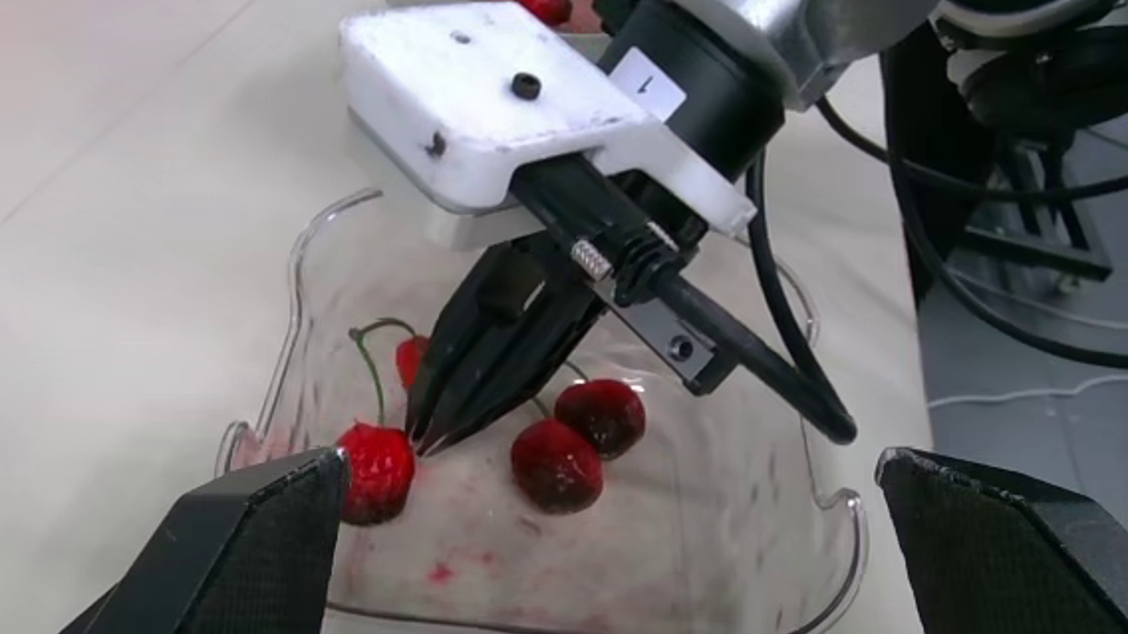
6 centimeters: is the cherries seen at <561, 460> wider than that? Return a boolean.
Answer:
False
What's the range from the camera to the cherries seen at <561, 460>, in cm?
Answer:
Roughly 25.4 centimeters.
